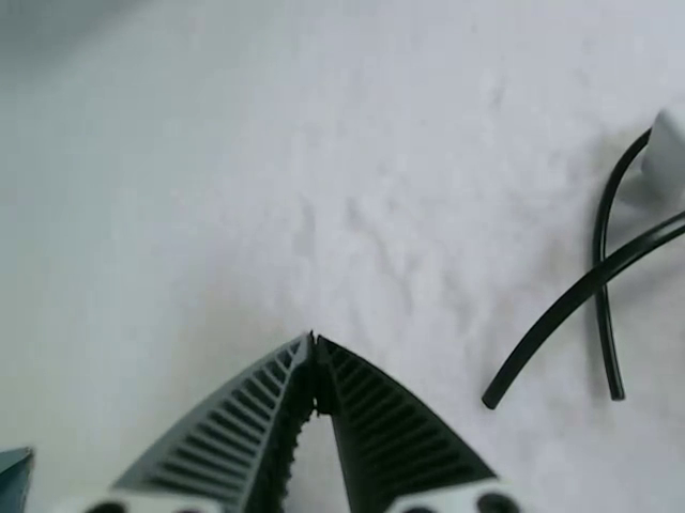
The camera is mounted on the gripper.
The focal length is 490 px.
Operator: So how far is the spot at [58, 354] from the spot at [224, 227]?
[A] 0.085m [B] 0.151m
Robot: [A]
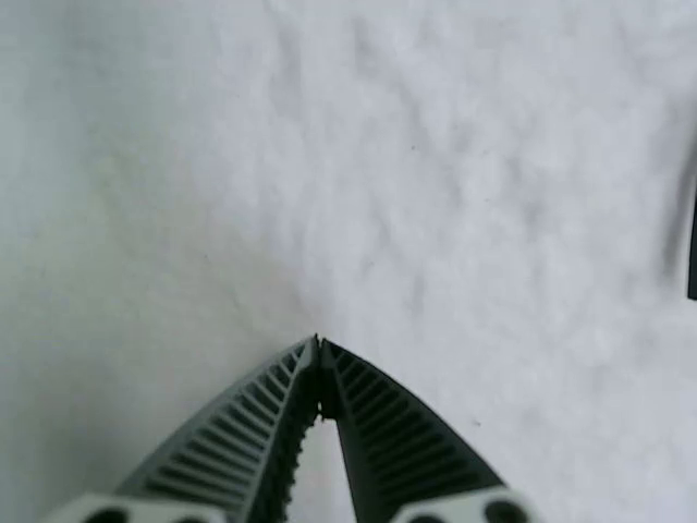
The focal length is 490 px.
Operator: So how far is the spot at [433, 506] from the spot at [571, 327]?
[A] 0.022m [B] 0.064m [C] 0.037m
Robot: [B]
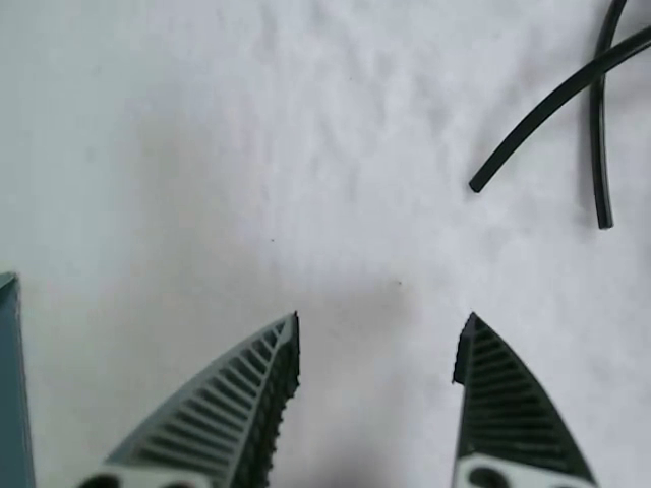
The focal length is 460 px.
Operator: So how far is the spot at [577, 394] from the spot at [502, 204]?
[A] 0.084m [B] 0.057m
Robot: [B]
